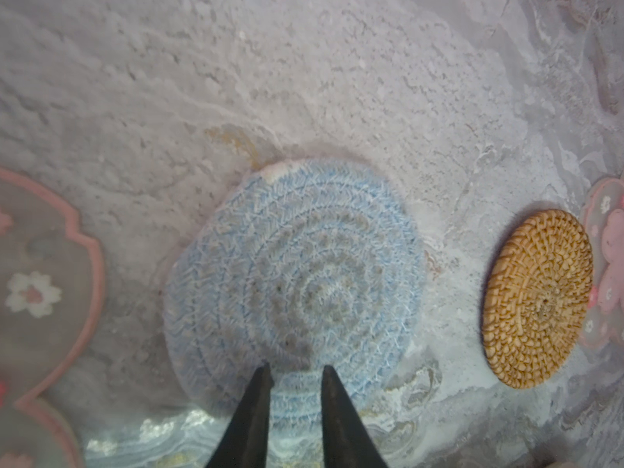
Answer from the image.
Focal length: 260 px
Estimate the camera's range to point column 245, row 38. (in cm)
The range from the camera to point column 245, row 38 is 8.6 centimetres.

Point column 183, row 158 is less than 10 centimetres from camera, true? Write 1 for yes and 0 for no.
1

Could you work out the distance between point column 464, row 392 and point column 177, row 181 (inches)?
The direct distance between point column 464, row 392 and point column 177, row 181 works out to 7.3 inches.

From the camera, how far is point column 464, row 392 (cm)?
Measured from the camera, point column 464, row 392 is 16.1 centimetres away.

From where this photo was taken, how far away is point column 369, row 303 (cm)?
Point column 369, row 303 appears at a camera distance of 11.4 centimetres.

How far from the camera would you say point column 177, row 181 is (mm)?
Point column 177, row 181 sits 82 millimetres from the camera.

